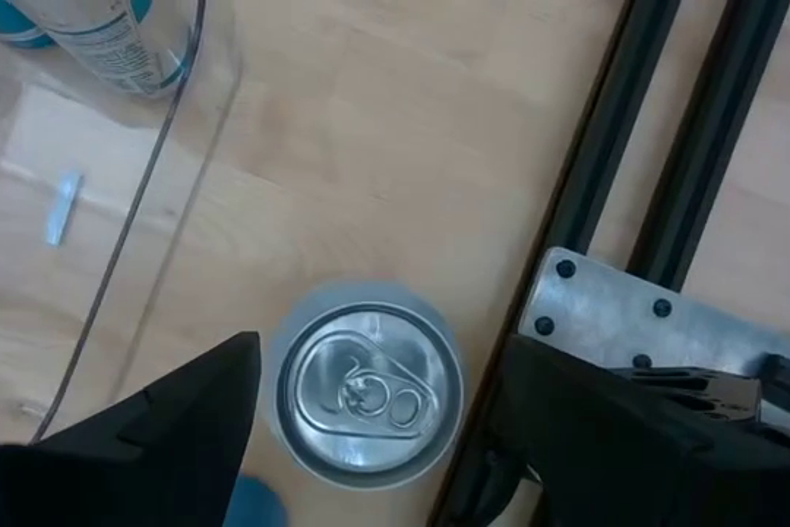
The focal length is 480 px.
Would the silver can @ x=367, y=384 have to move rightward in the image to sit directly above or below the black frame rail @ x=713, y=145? yes
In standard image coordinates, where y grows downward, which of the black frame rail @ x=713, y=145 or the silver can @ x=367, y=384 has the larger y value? the silver can
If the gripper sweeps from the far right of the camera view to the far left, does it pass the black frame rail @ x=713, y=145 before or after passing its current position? before
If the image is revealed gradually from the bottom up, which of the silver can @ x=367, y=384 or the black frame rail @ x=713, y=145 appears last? the black frame rail
